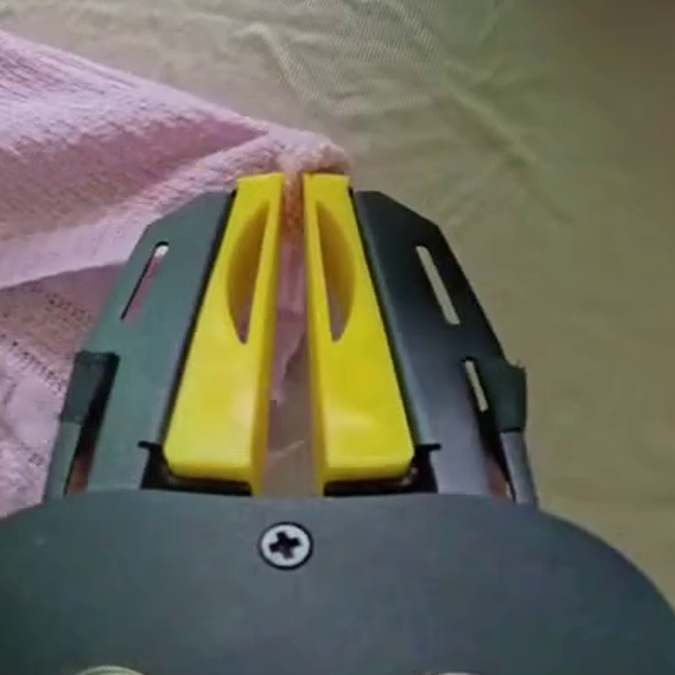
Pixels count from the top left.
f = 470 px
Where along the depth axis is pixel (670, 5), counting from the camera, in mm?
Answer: The depth is 158mm.
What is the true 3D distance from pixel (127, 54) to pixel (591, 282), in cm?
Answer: Best guess: 24.2cm.
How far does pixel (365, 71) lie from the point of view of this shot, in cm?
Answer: 18.1cm from the camera.
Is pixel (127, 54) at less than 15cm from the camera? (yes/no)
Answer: no
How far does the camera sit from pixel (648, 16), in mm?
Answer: Depth: 161mm.
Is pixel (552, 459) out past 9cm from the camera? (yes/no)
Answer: yes
